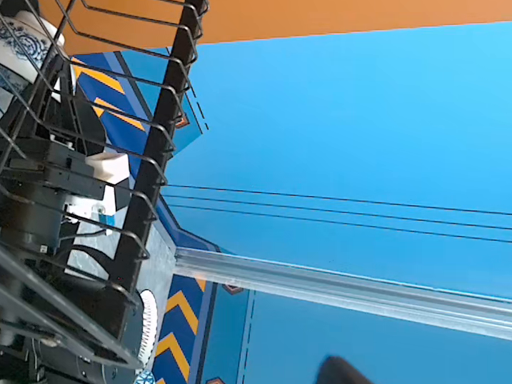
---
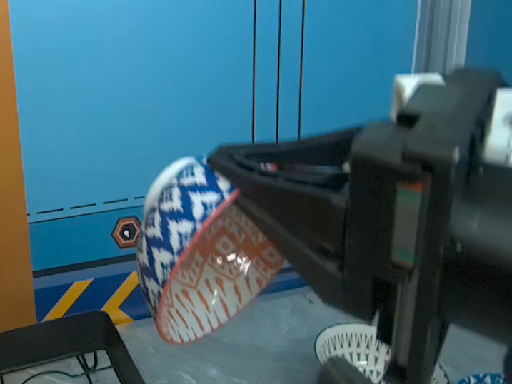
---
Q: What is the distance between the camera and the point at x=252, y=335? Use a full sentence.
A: Relative to the camera, the point at x=252, y=335 sits at a depth of 27.0 inches.
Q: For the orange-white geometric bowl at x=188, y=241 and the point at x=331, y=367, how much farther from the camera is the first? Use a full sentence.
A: The extra depth of the orange-white geometric bowl at x=188, y=241 over the point at x=331, y=367 is 4.8 inches.
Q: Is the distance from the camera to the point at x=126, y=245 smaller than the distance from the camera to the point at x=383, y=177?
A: Nope.
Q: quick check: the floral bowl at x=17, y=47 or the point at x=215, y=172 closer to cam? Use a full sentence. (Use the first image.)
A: Between the floral bowl at x=17, y=47 and the point at x=215, y=172, the one closer to the camera is the floral bowl at x=17, y=47.
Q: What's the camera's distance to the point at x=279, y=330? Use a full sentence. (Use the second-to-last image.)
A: Looking through the camera, the point at x=279, y=330 is about 40.5 inches away.
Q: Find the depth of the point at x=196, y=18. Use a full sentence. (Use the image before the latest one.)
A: The camera is separated from the point at x=196, y=18 by 13.8 inches.
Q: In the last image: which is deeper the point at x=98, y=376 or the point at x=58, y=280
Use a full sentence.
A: As for the point at x=98, y=376 and the point at x=58, y=280, the farther away is the point at x=58, y=280.
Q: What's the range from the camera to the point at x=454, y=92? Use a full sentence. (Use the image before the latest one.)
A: Seen from the camera, the point at x=454, y=92 lies at a depth of 23.1 inches.
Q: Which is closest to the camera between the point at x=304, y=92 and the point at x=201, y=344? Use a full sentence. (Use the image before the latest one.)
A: Between the point at x=201, y=344 and the point at x=304, y=92, the nearer to the camera turns out to be the point at x=304, y=92.
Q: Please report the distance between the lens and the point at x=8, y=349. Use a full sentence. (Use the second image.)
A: In camera coordinates, the point at x=8, y=349 has a depth of 20.2 inches.
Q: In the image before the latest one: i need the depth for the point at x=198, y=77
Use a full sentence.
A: From where the picture was taken, the point at x=198, y=77 is about 24.0 inches away.
